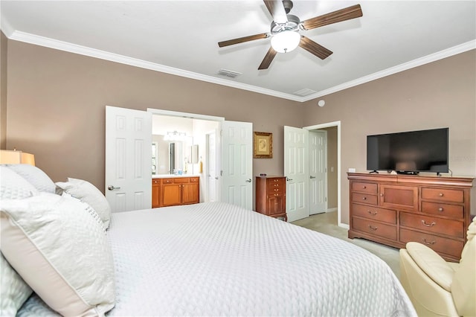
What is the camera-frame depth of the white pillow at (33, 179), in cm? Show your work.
Edge pixels: (15, 164), (54, 193)
Real size across the view ≈ 35.0 cm
Size in the image = sqrt((54 - 15)^2 + (193 - 164)^2) = 49 px
Focal length ≈ 220 px
Distance from the camera = focal length * real size / size in the image = 220 * 35.0 / 49 = 157.1 cm
